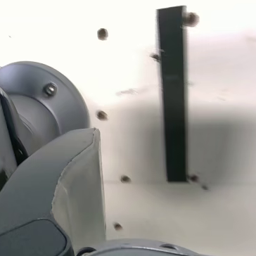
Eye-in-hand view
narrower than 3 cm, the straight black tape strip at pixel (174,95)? yep
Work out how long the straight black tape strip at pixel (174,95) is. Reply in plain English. End to end, the straight black tape strip at pixel (174,95) spans about 14.8 cm.
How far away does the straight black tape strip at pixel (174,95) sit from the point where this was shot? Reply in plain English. In camera coordinates, the straight black tape strip at pixel (174,95) has a depth of 22.0 cm.
